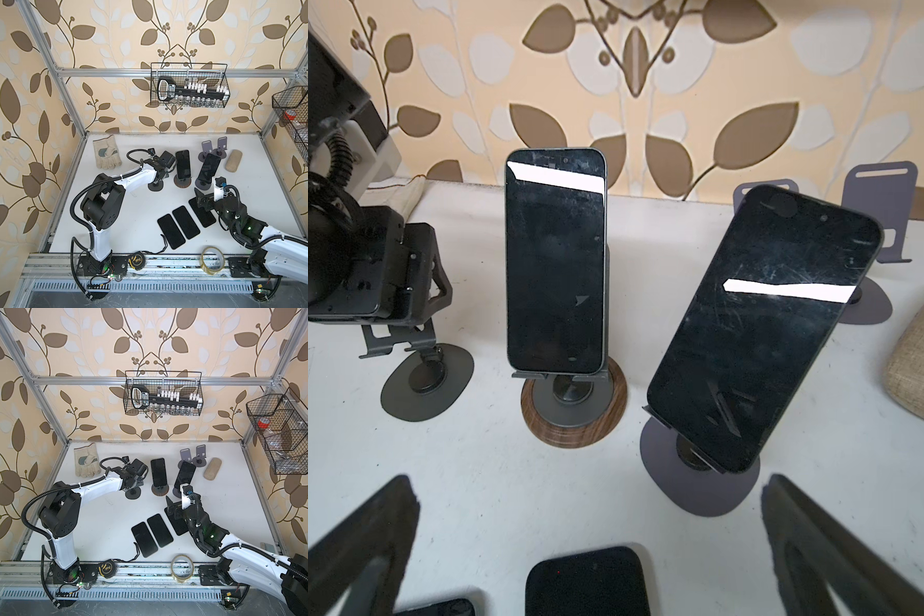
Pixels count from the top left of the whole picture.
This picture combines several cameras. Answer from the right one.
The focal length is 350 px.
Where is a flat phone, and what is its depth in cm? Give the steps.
Position in the image: (588, 583)
Edges: (526, 581), (644, 581)
Size in the image = 644 - 526 = 118 px
Actual size: about 7.3 cm
Depth = focal length * actual size / size in the image = 350 * 7.3 / 118 = 21.7 cm
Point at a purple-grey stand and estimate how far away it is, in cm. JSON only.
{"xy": [698, 479], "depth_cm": 25.1}
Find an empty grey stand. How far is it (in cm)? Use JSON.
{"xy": [423, 390], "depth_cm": 33.0}
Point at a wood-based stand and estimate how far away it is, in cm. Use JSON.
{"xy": [572, 418], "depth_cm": 28.6}
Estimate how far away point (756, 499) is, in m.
0.241
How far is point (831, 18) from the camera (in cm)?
38.7
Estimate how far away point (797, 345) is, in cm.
18.3
